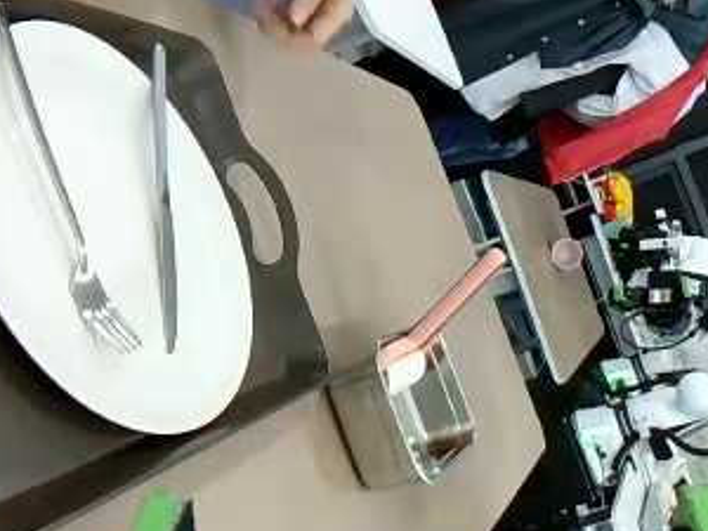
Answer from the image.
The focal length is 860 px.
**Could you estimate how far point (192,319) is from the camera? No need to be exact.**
Its depth is about 53 cm.

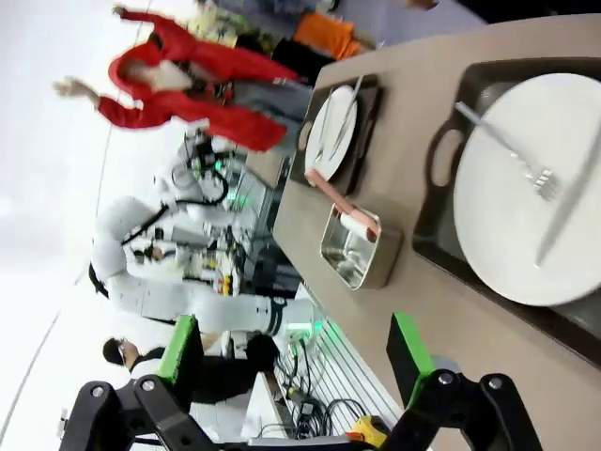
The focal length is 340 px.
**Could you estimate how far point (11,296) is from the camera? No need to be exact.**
Its depth is about 302 cm.

